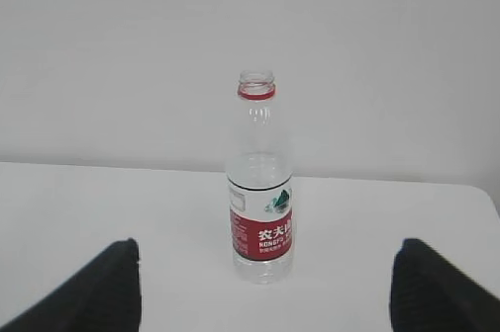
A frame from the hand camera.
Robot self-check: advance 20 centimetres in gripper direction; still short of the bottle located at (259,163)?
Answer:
Yes
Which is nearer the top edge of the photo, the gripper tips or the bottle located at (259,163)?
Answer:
The bottle located at (259,163)
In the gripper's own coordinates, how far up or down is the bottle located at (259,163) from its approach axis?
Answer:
10.9 centimetres down
